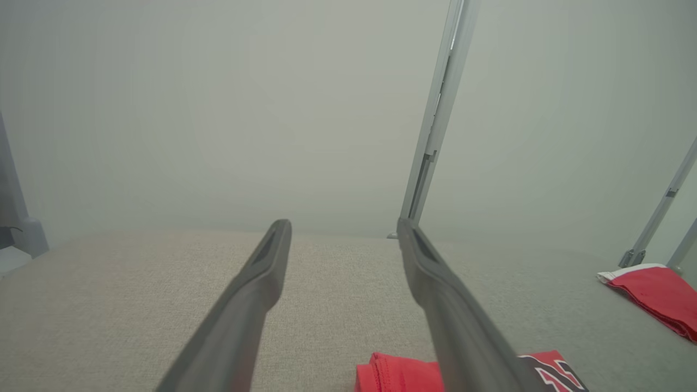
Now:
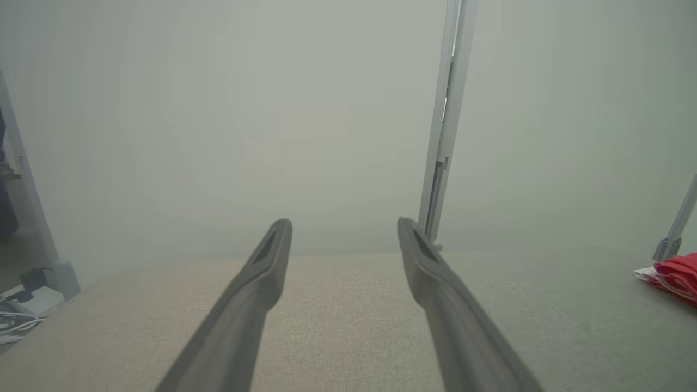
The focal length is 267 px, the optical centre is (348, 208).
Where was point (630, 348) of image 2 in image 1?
[587, 341]
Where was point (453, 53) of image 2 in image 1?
[452, 47]
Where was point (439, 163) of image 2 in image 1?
[427, 156]
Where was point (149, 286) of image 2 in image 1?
[123, 248]
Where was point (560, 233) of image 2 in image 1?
[534, 235]
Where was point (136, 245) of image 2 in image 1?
[112, 210]
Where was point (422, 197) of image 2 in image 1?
[407, 188]
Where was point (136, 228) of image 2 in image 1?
[113, 192]
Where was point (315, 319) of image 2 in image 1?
[290, 291]
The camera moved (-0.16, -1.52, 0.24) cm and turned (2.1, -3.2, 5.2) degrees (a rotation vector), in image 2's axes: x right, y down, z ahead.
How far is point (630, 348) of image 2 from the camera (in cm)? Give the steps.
Same point in image 1: (587, 341)
Lens distortion: too large to triangulate
Estimated depth ≈ 27.6 cm
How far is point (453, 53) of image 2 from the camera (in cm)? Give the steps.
Same point in image 1: (452, 47)
Lens distortion: small
With the camera's turn undone = (452, 47) rotated by (-2.1, 3.2, -5.2) degrees = (452, 47)
Shift in y = 47 - 53 = -6 px, too small to triangulate
Estimated depth ≈ 64.5 cm
